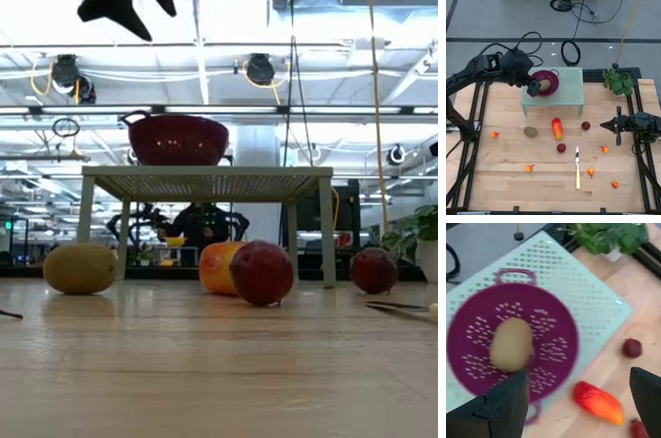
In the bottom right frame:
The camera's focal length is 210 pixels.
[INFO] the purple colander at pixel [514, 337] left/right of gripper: left
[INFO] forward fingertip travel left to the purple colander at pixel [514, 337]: 14.1 centimeters
